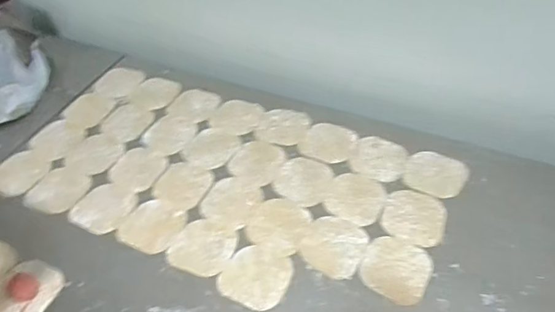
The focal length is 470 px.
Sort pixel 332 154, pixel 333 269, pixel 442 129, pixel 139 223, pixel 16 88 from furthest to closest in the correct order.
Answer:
pixel 442 129, pixel 16 88, pixel 332 154, pixel 139 223, pixel 333 269

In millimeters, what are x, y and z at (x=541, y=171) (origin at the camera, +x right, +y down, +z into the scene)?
(377, 21, 670)

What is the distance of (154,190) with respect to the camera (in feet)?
2.25

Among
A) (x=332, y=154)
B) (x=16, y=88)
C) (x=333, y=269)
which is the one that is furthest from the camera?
(x=16, y=88)

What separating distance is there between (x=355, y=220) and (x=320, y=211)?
1.90 inches

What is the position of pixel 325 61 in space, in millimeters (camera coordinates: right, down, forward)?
(103, -204, 1011)

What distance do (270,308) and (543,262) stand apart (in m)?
0.34

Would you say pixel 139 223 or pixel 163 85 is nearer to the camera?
pixel 139 223

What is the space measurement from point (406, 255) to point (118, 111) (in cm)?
52.2

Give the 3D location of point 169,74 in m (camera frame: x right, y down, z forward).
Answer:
(-0.203, -0.155, 0.885)

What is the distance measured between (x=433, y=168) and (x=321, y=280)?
23.8cm

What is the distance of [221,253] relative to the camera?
60.5 centimetres

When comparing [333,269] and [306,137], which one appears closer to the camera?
[333,269]

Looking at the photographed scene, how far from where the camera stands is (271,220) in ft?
2.08

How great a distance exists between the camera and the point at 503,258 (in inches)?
22.68

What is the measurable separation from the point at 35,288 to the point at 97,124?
30.0 cm

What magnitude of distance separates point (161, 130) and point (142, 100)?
0.08 metres

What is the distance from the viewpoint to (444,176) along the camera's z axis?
2.162ft

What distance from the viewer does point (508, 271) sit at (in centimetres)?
56.4

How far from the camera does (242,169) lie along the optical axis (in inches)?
27.46

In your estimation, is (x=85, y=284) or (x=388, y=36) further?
(x=388, y=36)

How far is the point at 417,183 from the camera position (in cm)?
65.8

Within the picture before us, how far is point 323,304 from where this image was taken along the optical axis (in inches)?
21.54
